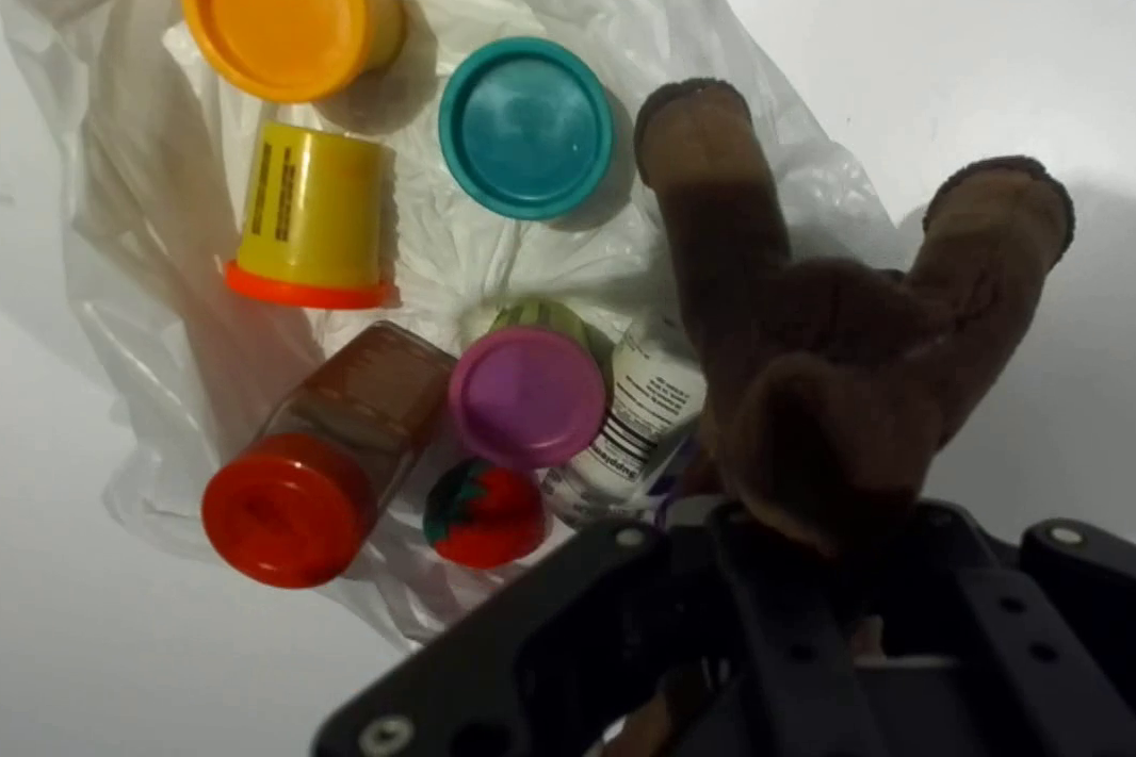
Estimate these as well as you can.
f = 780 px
Tell me the width of the red-lidded jar in the real world. Report lengths in millimetres. Digits only.
41

Estimate the purple container's real width, not how big it looks in the image. Report lengths in millimetres. Digits only.
51

If I'm looking through this camera, how far away is the red-lidded jar? Report lengths in millimetres. Digits only.
211

